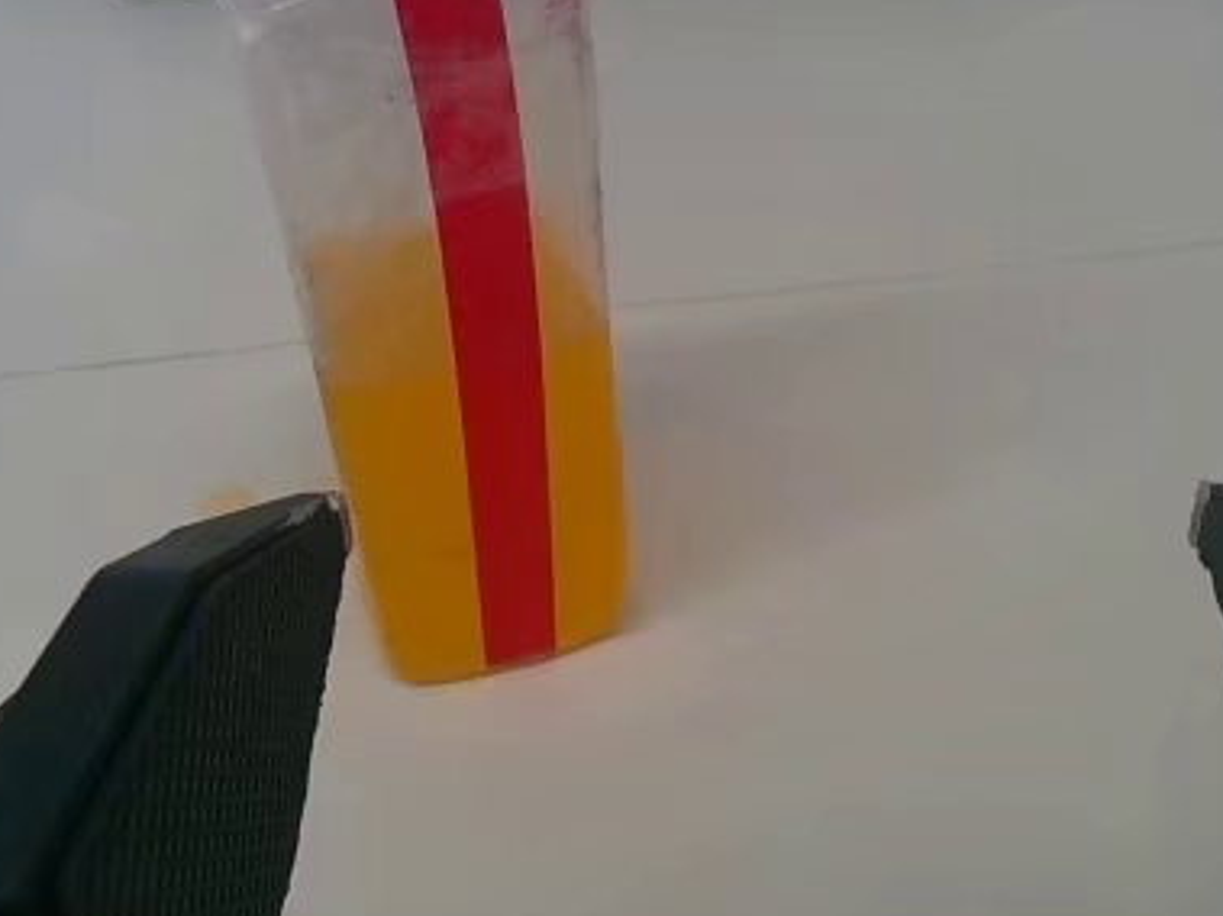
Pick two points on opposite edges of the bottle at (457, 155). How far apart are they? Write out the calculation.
Actual size ≈ 4.0 cm
Opposite edges: (265, 169), (594, 146)
Size in pixels = √((594 - 265)² + (169 - 146)²) = 330 px
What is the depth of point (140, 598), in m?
0.074
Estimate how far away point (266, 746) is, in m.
0.083
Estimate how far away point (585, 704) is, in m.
0.203
